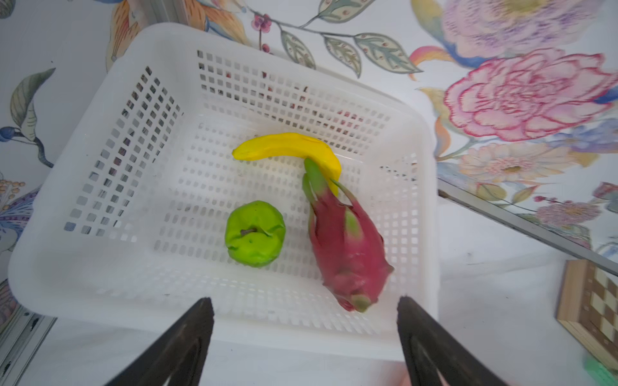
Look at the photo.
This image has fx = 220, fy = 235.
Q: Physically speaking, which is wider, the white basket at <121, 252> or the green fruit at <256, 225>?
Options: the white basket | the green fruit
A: the white basket
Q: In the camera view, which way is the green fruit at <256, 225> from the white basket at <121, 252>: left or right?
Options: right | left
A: right
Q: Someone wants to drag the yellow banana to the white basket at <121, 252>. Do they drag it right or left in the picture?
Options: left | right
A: left
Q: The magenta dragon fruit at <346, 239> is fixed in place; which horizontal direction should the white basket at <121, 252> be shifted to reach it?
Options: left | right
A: right
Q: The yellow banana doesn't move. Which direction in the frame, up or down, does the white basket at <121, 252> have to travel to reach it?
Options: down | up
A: up
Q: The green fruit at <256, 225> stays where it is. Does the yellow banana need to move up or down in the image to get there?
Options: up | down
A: down
